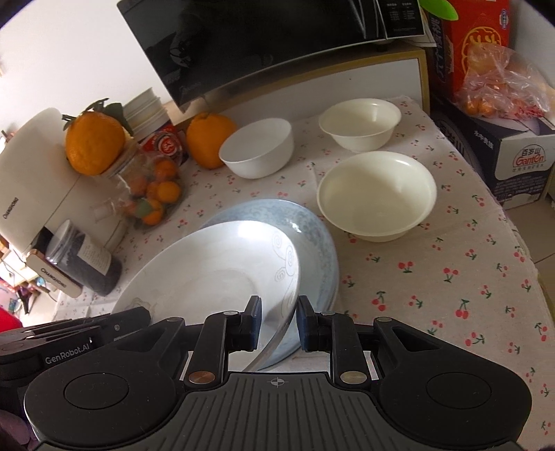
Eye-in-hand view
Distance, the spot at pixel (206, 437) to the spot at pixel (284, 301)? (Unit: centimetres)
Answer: 10.3
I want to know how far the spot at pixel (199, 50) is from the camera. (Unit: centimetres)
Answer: 30.8
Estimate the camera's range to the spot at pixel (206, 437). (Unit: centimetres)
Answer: 3.7
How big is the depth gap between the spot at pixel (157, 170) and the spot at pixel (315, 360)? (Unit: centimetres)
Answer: 17.7
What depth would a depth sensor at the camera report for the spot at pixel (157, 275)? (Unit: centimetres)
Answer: 18.2
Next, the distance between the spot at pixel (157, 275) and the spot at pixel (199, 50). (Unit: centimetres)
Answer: 34.5
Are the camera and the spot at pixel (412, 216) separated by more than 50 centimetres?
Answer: Nope
